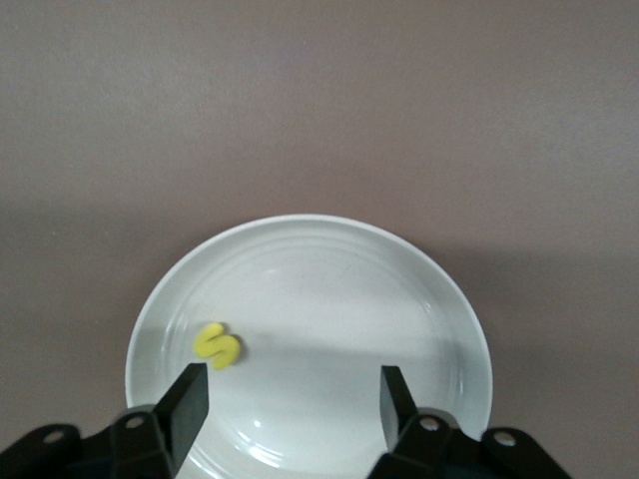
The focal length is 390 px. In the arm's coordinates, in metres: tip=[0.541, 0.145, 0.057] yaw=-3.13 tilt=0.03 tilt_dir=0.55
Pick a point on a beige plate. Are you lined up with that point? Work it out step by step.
Beige plate: pixel (440, 298)
Spot straight below the gripper: (305, 329)
Error right in the picture ≈ 0.073 m
Error up in the picture ≈ 0.022 m
Picture right, in the arm's axes = (cos(yaw), sin(yaw)) = (cos(-3.13), sin(-3.13)) = (-1.000, -0.012)
Picture up, in the arm's axes = (-sin(yaw), cos(yaw)) = (0.012, -1.000)
Move = error right * picture right + error up * picture up = 0.073 * (-1.000, -0.012) + 0.022 * (0.012, -1.000) = (-0.073, -0.023) m
Target = tip + move = (0.541, 0.145) + (-0.073, -0.023) = (0.468, 0.122) m
Distance to move = sqrt((-0.073)^2 + (-0.023)^2) = 0.077 m
Lined up (within 0.02 m)? 0.077 >= 0.02, so no
